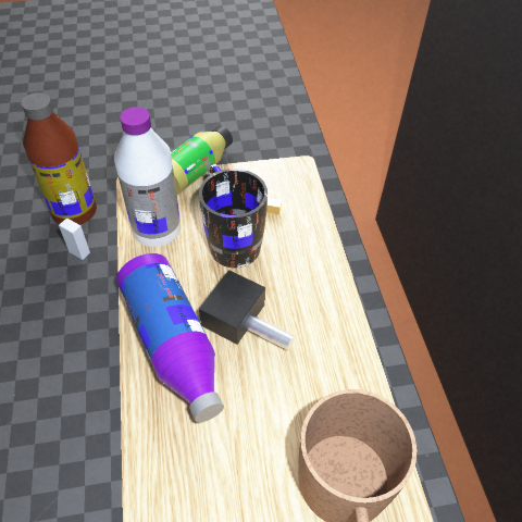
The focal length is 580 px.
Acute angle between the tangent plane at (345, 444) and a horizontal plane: 0 degrees
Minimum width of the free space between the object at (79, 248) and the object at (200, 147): 13.4 centimeters
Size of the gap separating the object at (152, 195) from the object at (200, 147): 2.4 centimeters
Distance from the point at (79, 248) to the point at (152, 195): 11.6 centimeters
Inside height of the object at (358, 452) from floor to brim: 8.8 centimeters
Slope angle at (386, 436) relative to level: 87 degrees
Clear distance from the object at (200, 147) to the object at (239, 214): 4.0 centimeters
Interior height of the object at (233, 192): 9.3 centimeters
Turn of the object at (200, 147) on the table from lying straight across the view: 51 degrees
